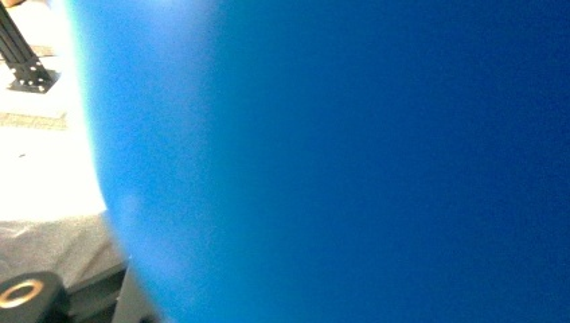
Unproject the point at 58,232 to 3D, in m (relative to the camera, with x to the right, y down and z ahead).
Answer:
(-0.295, 0.093, 0.378)

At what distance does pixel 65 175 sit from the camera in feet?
3.615

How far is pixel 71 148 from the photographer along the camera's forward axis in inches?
47.23

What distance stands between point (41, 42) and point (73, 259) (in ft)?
6.458

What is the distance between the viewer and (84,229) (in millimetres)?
393

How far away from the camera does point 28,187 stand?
1.059m

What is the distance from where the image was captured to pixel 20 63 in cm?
133.9

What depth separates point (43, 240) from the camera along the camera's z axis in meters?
0.365

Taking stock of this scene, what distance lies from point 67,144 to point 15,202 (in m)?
0.294

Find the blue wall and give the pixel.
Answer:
(348, 162)

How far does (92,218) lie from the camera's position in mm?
411

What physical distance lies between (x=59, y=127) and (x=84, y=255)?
119.4 cm

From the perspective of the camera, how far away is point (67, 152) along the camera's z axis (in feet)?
3.886

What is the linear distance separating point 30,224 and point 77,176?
852 millimetres

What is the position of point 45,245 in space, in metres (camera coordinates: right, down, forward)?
(-0.299, 0.105, 0.362)
